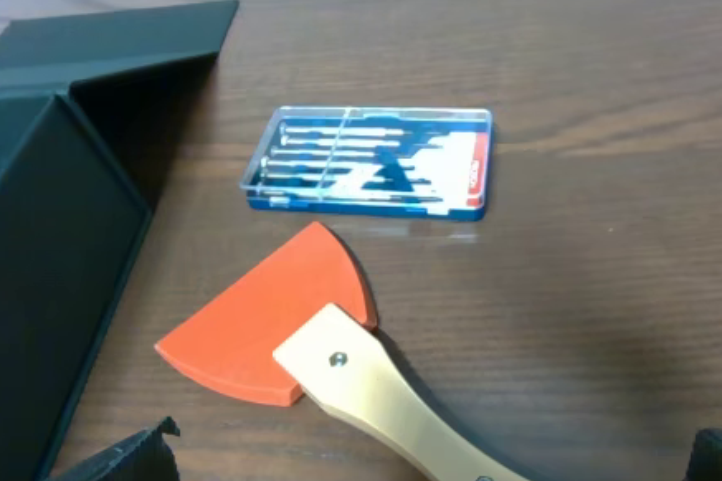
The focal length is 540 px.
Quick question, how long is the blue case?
13 centimetres
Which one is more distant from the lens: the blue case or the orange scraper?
The blue case
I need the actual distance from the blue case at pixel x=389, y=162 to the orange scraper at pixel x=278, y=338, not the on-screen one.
12 centimetres
